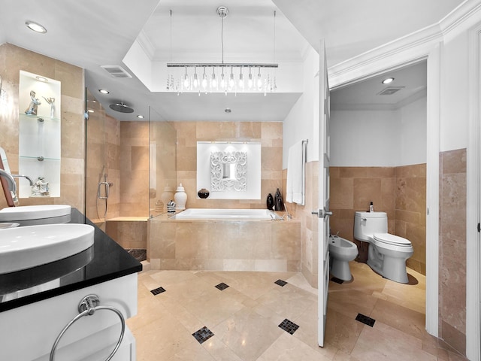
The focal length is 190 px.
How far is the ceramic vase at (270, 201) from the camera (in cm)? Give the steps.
Edges: (269, 193), (269, 210)
Physical span ≈ 30.7 cm
Span in pixels = 210 − 193 = 17 px
Depth = focal length × physical span / span in pixels = 190 × 30.7 / 17 = 343.1 cm
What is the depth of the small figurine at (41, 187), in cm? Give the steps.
Edges: (40, 176), (40, 196)
Physical span ≈ 18.7 cm
Span in pixels = 196 − 176 = 20 px
Depth = focal length × physical span / span in pixels = 190 × 18.7 / 20 = 177.7 cm
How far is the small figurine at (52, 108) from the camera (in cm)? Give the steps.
Edges: (44, 96), (53, 118)
Physical span ≈ 23.5 cm
Span in pixels = √((53 − 44)² + (118 − 96)²) = 24 px
Depth = focal length × physical span / span in pixels = 190 × 23.5 / 24 = 186.0 cm
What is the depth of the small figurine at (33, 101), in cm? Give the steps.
Edges: (33, 90), (27, 114)
Physical span ≈ 23.4 cm
Span in pixels = √((33 − 27)² + (114 − 90)²) = 25 px
Depth = focal length × physical span / span in pixels = 190 × 23.4 / 25 = 177.8 cm
